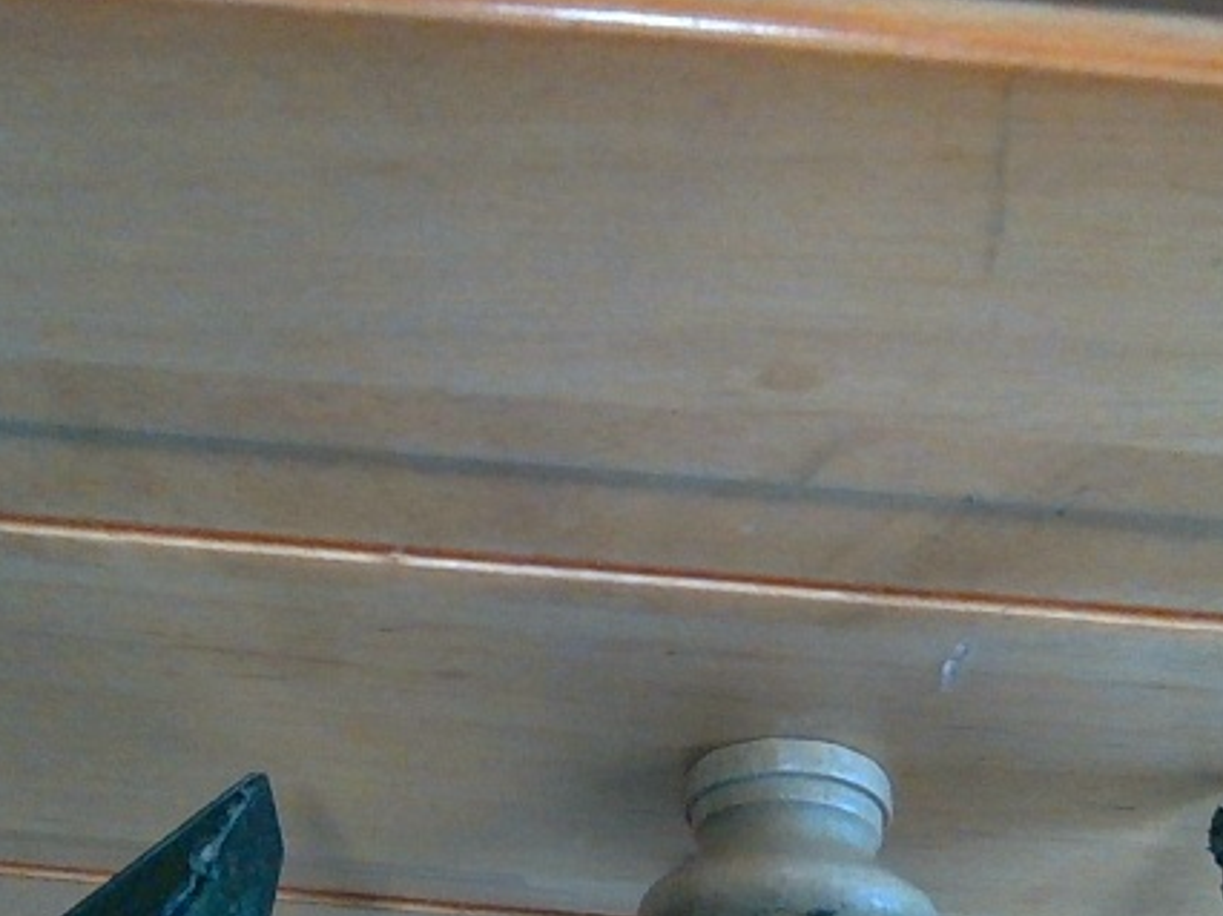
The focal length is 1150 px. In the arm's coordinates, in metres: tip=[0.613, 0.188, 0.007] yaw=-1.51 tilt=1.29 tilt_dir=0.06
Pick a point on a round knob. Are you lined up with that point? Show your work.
Round knob: pixel (788, 880)
Spot straight below the gripper: (729, 800)
Gap right in the image ≈ 0.003 m
Gap up in the image ≈ -0.011 m
Image right, in the arm's axes = (cos(yaw), sin(yaw)) = (cos(-1.51), sin(-1.51)) = (0.061, -0.998)
Image up, in the arm's axes = (-sin(yaw), cos(yaw)) = (0.998, 0.061)
Move = gap right × image right + gap up × image up = 0.003 × (0.061, -0.998) + (-0.011) × (0.998, 0.061) = (-0.011, -0.004) m
New position = tip + move = (0.613, 0.188) + (-0.011, -0.004) = (0.602, 0.184) m
Length of the move = √((-0.011)² + (-0.004)²) = 0.012 m
Lined up (within 0.02 m)? 0.012 < 0.02, so yes
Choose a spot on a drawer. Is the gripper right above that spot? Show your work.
Drawer: pixel (437, 644)
Spot straight below the gripper: (729, 800)
Gap right in the image ≈ -0.023 m
Gap up in the image ≈ 0.001 m
Image right, in the arm's axes = (cos(yaw), sin(yaw)) = (cos(-1.51), sin(-1.51)) = (0.061, -0.998)
Image up, in the arm's axes = (-sin(yaw), cos(yaw)) = (0.998, 0.061)
Move = gap right × image right + gap up × image up = -0.023 × (0.061, -0.998) + 0.001 × (0.998, 0.061) = (0.000, 0.023) m
New position = tip + move = (0.613, 0.188) + (0.000, 0.023) = (0.613, 0.211) m
Length of the move = √(0.000² + 0.023²) = 0.023 m
Lined up (within 0.02 m)? 0.023 ≥ 0.02, so no
